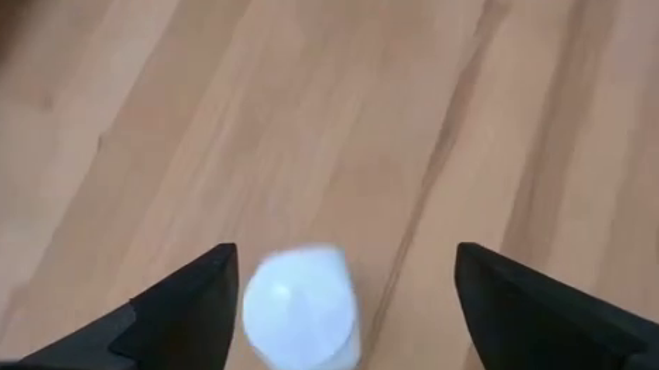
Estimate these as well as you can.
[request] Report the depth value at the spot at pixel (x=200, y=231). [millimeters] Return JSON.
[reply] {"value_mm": 247}
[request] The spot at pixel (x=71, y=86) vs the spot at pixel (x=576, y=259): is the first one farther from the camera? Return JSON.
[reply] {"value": true}
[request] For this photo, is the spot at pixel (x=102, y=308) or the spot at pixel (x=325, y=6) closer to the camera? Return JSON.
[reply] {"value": "spot at pixel (x=102, y=308)"}
